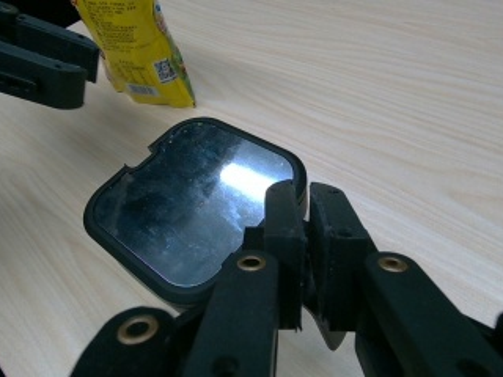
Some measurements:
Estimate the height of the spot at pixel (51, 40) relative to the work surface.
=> 9.6 centimetres
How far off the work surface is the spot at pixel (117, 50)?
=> 5.9 centimetres
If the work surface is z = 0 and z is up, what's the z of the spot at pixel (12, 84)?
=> 9.8 centimetres
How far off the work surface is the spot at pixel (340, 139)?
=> 0.0 centimetres
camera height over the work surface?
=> 19.2 centimetres
